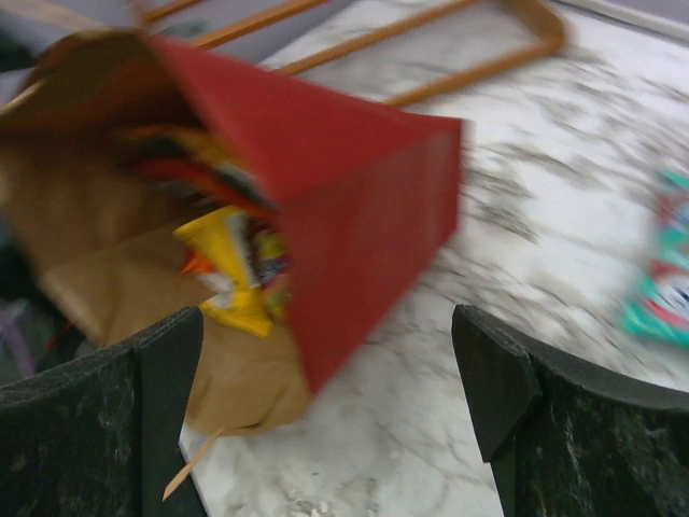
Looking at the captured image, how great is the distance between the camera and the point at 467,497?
30.5 cm

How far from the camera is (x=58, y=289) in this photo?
1.098 ft

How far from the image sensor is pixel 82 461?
7.9cm

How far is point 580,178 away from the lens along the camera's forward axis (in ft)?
1.408

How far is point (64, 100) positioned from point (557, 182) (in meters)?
0.430

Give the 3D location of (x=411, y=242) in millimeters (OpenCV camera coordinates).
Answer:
(50, -13, 323)

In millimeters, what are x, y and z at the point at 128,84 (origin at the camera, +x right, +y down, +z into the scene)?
(-141, -114, 272)

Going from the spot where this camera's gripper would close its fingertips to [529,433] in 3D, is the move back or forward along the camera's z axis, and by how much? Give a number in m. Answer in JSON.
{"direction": "back", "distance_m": 0.059}

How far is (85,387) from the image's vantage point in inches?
3.17

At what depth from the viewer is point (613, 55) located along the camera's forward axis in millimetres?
515

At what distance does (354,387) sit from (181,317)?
0.867ft

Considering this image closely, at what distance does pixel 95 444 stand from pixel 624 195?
46.5 cm

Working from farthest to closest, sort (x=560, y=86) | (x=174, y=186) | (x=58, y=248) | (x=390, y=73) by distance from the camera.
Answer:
(x=390, y=73) → (x=560, y=86) → (x=174, y=186) → (x=58, y=248)

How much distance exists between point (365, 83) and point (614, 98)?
31.3cm

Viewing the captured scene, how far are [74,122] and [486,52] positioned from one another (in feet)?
1.671

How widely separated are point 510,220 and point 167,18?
475mm

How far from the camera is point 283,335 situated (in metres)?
0.382

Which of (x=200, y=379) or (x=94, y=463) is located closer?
(x=94, y=463)

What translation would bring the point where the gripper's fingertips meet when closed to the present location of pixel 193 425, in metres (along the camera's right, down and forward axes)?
(-0.111, 0.109, 0.174)

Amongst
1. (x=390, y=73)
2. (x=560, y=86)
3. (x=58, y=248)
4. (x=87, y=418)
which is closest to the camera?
(x=87, y=418)

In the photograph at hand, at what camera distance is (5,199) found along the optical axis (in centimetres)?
31.0

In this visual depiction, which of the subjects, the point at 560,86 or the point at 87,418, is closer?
the point at 87,418

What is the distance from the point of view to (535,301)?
371mm

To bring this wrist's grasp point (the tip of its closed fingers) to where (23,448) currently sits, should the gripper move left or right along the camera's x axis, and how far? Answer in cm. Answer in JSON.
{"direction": "left", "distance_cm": 4.3}

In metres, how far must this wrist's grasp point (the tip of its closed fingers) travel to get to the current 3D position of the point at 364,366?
0.243

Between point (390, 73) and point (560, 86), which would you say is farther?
point (390, 73)

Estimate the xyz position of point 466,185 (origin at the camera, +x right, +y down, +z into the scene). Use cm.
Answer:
(13.1, -8.1, 46.1)
